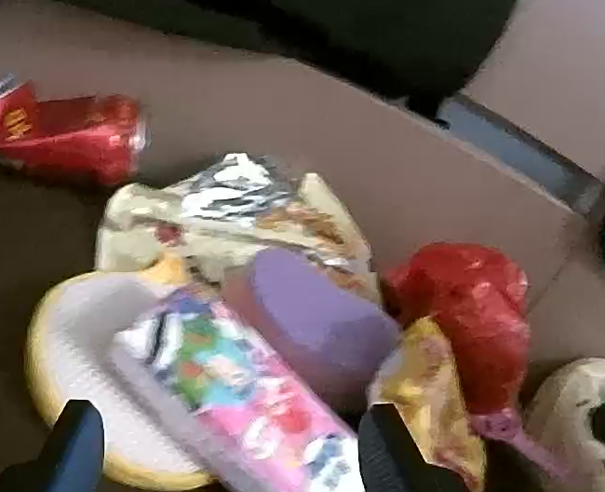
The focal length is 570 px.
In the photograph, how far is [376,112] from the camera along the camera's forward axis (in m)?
0.352

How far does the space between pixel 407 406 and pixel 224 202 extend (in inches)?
6.89

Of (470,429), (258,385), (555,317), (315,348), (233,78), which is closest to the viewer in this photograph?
(258,385)

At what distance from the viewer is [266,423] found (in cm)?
20.4

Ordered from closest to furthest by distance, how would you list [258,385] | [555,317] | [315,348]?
[258,385], [315,348], [555,317]

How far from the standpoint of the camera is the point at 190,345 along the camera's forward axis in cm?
20.7

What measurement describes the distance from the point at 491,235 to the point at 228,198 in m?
0.188

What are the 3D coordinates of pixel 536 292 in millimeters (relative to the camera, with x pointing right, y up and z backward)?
(183, -34, -420)

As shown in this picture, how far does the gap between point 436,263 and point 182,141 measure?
179mm

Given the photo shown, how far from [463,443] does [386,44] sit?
0.218m

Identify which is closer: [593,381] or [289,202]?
[289,202]

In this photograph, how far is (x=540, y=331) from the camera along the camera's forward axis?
17.32 inches

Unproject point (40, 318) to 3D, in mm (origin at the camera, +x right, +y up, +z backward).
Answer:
(-104, -29, -211)

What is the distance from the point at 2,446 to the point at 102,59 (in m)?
0.250

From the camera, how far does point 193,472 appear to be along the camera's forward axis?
0.658ft

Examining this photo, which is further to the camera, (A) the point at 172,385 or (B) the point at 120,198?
(B) the point at 120,198

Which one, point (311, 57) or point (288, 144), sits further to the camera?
point (288, 144)

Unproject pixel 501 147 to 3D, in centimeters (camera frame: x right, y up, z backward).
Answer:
(13.8, 6.7, -37.6)

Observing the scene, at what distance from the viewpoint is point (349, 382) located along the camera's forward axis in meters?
0.255

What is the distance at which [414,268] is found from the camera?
32.1cm

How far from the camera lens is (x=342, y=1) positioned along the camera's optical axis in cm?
29.8

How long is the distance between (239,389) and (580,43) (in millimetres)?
293

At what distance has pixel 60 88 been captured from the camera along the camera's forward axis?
0.345m
